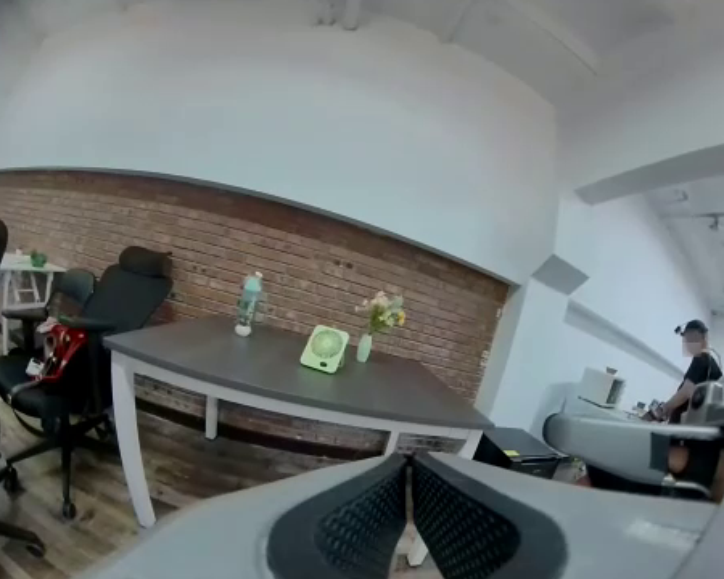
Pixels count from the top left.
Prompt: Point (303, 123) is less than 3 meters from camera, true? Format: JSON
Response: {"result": true}

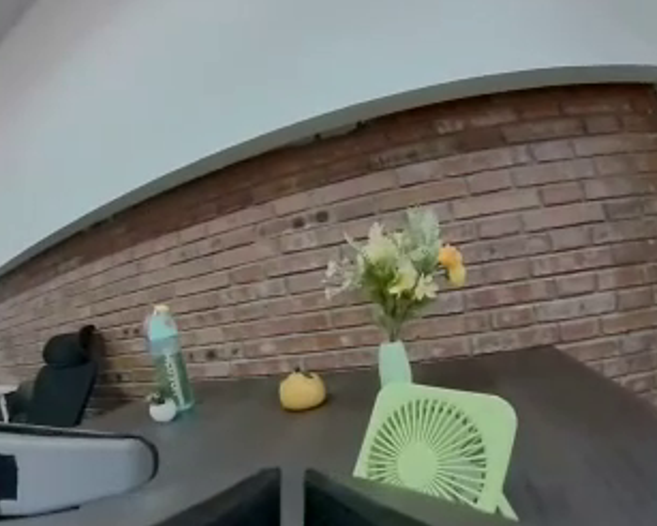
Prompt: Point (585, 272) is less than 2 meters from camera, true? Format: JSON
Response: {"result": true}

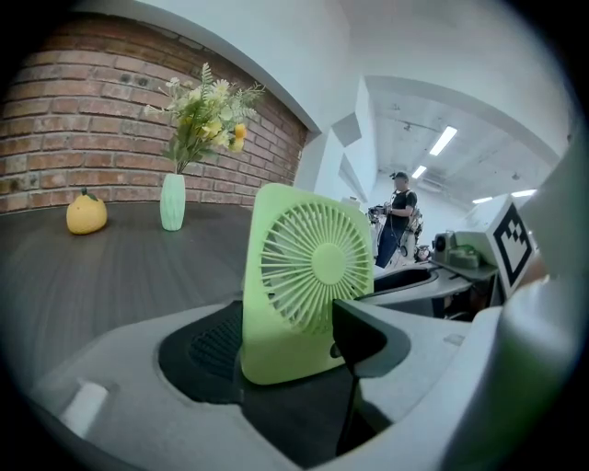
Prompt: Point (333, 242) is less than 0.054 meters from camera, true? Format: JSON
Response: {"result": false}

